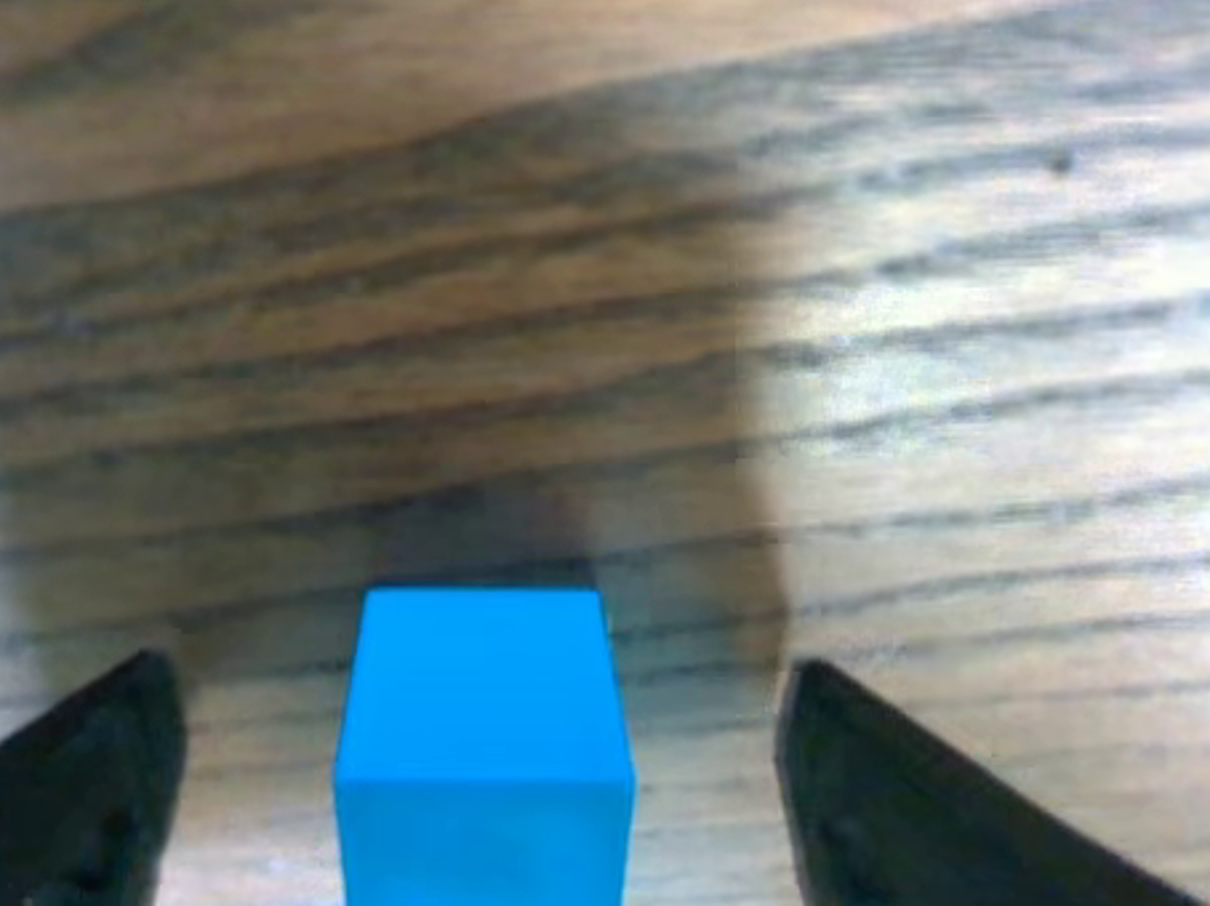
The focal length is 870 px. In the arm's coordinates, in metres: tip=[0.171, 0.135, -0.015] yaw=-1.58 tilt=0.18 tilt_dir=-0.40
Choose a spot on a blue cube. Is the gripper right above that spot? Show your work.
Blue cube: pixel (483, 776)
Spot straight below the gripper: (484, 694)
Offset right in the picture ≈ 0.001 m
Offset up in the picture ≈ 0.011 m (as if seen from straight overhead; perspective puts the point's pixel below the landing spot)
Picture right, in the arm's axes = (cos(yaw), sin(yaw)) = (cos(-1.58), sin(-1.58)) = (-0.009, -1.000)
Picture up, in the arm's axes = (-sin(yaw), cos(yaw)) = (1.000, -0.009)
Move = offset right × picture right + offset up × picture up = 0.001 × (-0.009, -1.000) + 0.011 × (1.000, -0.009) = (0.011, -0.001) m
Target = tip + move = (0.171, 0.135) + (0.011, -0.001) = (0.182, 0.134) m
Length of the move = √(0.011² + (-0.001)²) = 0.011 m
Lined up (within 0.02 m)? 0.011 < 0.02, so yes
